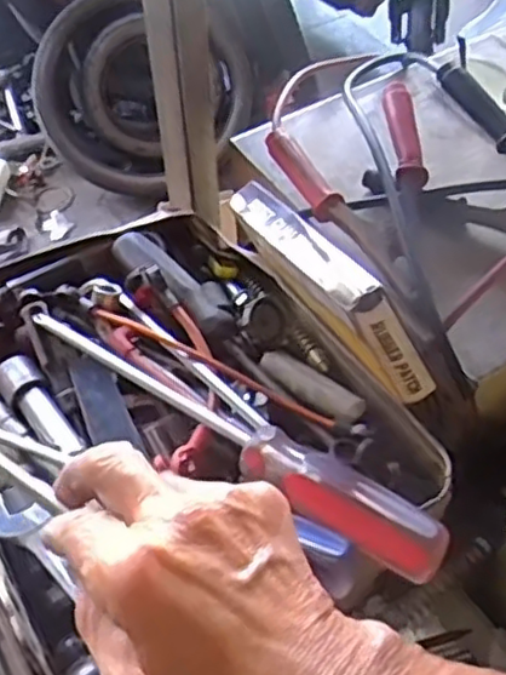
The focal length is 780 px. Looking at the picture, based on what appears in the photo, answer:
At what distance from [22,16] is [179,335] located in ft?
6.784

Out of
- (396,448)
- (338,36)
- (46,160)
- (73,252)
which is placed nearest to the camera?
(396,448)

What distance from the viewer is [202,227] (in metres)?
0.495

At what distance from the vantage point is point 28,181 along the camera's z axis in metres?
2.159

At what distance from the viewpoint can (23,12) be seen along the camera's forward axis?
216.8 cm

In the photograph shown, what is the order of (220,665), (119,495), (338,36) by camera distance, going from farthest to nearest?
(338,36) → (119,495) → (220,665)

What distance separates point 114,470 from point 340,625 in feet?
0.316

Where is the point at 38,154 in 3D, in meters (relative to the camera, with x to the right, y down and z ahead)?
(-0.613, -0.523, 2.210)

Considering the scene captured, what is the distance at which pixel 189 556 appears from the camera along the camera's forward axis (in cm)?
26.3

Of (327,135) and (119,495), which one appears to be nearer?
(119,495)

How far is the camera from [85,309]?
16.73 inches

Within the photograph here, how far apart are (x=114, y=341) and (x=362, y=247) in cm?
14.2

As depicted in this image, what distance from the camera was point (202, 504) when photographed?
27.6 centimetres

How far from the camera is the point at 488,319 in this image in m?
0.395

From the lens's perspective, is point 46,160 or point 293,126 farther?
point 46,160

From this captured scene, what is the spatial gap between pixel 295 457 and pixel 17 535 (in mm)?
126

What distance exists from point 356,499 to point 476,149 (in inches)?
10.89

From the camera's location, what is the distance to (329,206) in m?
0.422

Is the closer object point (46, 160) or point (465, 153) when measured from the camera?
point (465, 153)

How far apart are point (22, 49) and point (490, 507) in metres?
2.351

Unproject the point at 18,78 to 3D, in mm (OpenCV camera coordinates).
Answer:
(-721, -798, 2361)

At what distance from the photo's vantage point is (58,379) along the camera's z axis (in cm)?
41.6

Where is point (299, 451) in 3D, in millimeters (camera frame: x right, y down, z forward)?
(21, 49, 349)
